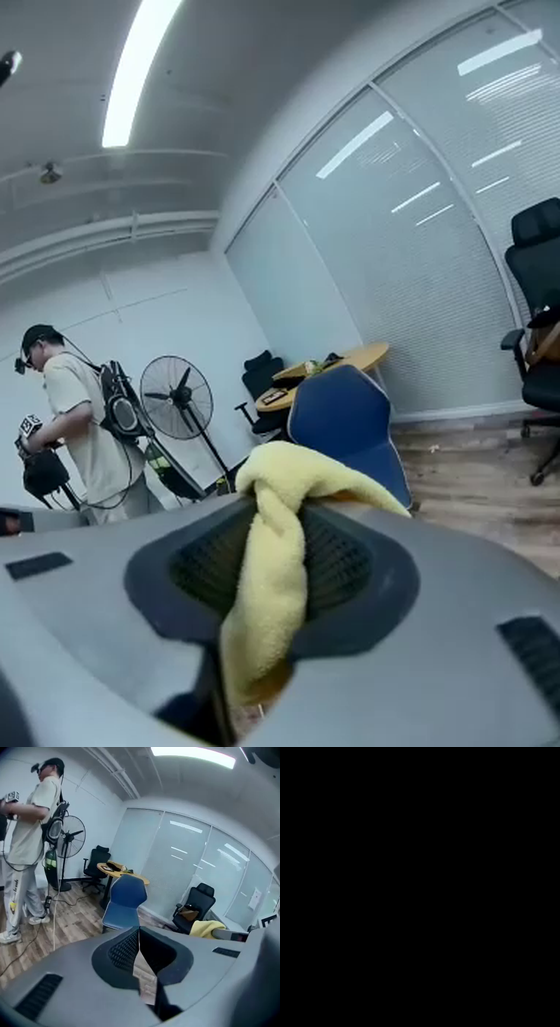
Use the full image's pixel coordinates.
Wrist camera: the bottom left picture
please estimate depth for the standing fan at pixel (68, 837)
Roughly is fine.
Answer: Depth: 99 cm.
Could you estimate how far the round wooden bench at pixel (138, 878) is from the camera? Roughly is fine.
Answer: Estimated at 103 cm.
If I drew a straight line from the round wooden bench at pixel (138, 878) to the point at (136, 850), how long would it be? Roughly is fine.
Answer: Approximately 110 cm.
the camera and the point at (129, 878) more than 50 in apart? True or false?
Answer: False
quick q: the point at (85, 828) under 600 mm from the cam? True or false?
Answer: False
